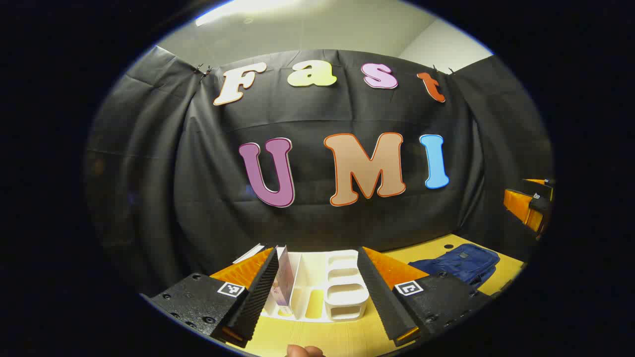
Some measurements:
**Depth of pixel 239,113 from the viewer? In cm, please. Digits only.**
60

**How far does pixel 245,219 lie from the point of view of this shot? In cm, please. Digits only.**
64

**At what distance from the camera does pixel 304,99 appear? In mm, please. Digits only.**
593

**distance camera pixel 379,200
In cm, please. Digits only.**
62

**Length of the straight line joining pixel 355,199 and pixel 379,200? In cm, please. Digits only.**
11

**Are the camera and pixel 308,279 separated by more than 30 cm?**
yes

